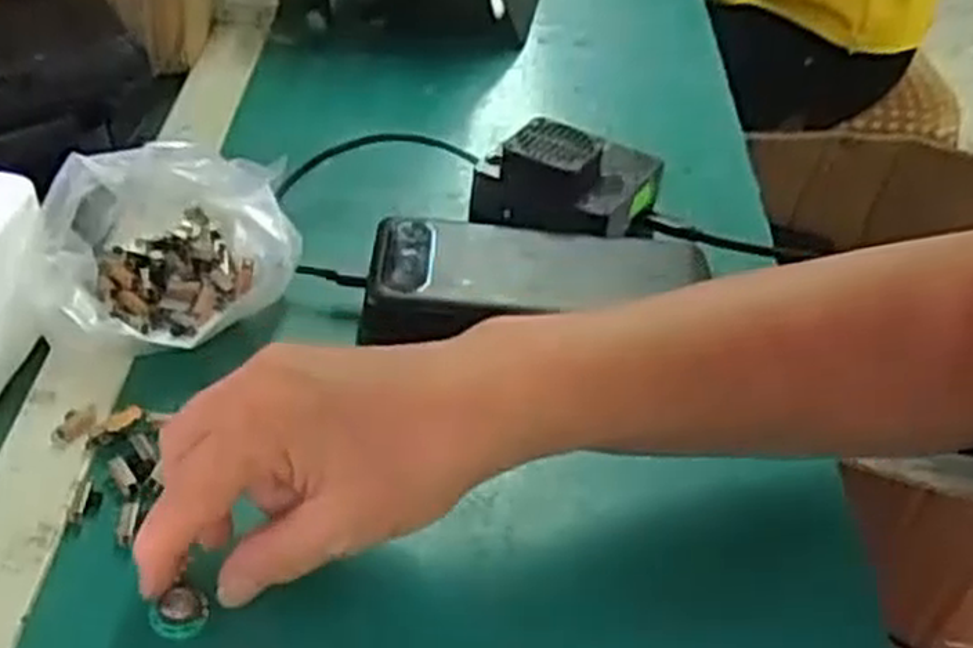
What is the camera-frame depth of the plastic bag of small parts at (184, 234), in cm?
46.9
